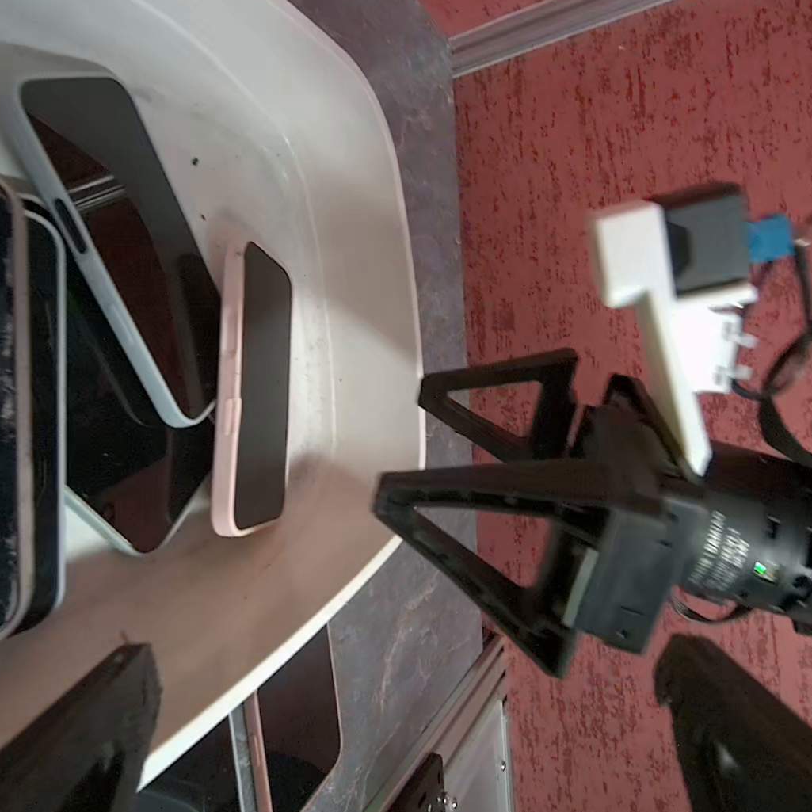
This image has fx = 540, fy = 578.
Prompt: Is the pointing axis of your fingers within 1.5 inches of the phone at column 257, row 283?
A: Yes
B: No
Response: B

Prompt: Would moving the gripper 20 inches in its pointing direction leave it still before the phone at column 257, row 283?
A: Yes
B: No
Response: B

